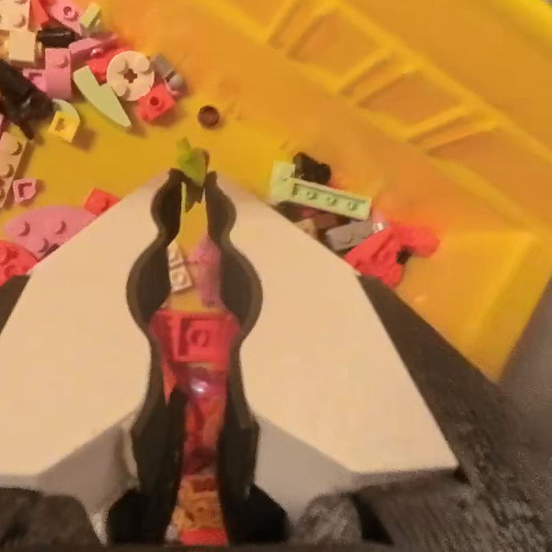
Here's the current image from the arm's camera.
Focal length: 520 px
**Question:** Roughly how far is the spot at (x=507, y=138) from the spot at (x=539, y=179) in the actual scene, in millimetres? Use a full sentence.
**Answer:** The segment joining the spot at (x=507, y=138) and the spot at (x=539, y=179) has a length of 16 millimetres.

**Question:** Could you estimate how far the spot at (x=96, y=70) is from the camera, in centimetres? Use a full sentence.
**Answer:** In camera coordinates, the spot at (x=96, y=70) has a depth of 15.8 centimetres.

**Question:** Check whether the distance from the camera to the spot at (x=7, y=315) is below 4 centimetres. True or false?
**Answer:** False.

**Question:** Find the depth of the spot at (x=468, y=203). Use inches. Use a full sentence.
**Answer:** The spot at (x=468, y=203) lies at roughly 6.4 inches from the camera.

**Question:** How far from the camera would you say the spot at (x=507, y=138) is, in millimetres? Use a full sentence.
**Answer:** The distance between the lens and the spot at (x=507, y=138) is 126 millimetres.

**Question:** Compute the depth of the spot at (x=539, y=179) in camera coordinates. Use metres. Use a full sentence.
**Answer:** In camera coordinates, the spot at (x=539, y=179) has a depth of 0.136 metres.

